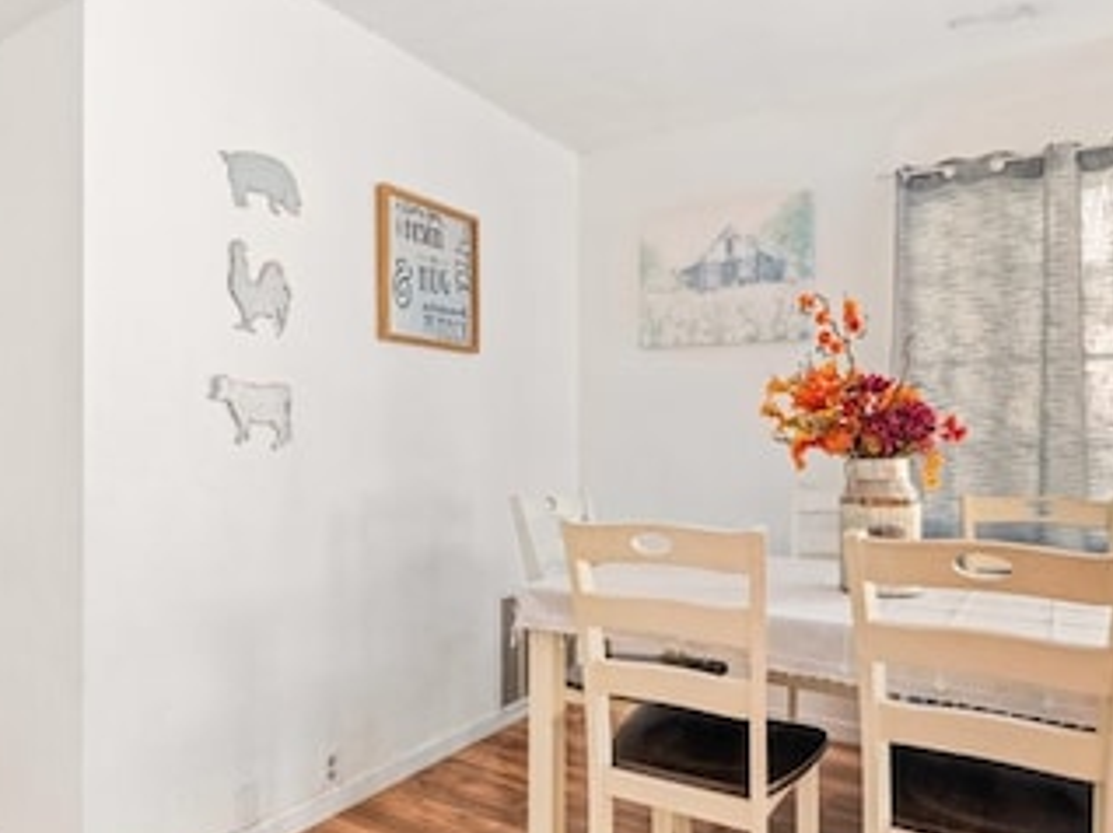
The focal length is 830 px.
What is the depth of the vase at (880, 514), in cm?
194.7
